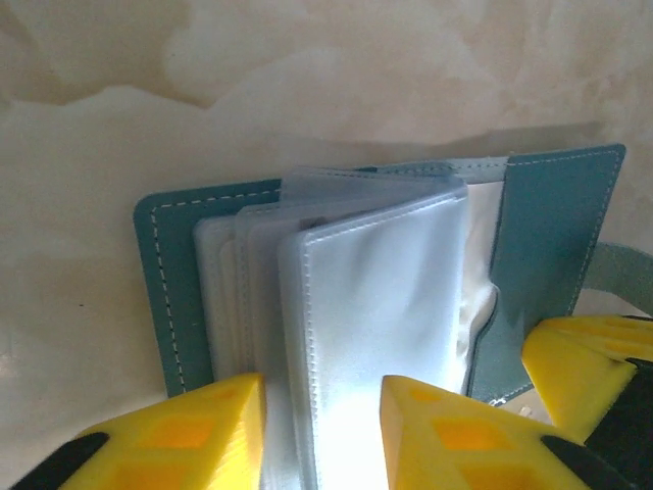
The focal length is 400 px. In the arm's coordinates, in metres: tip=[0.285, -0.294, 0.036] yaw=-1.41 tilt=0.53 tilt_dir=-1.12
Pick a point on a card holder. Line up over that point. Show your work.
Card holder: at (370, 281)
Going straight down, the gripper lands at: (323, 394)
Gap right in the image ≈ 0.012 m
Gap up in the image ≈ 0.026 m
Image right, in the arm's axes = (cos(yaw), sin(yaw)) = (cos(-1.41), sin(-1.41)) = (0.160, -0.987)
Image up, in the arm's axes = (-sin(yaw), cos(yaw)) = (0.987, 0.160)
Move = gap right * image right + gap up * image up = 0.012 * (0.160, -0.987) + 0.026 * (0.987, 0.160) = (0.028, -0.008) m
Goal = tip + move = (0.285, -0.294) + (0.028, -0.008) = (0.313, -0.302) m
Length of the move = sqrt(0.028^2 + (-0.008)^2) = 0.029 m
Lined up before the move (within 0.02 m)? 0.029 >= 0.02, so no
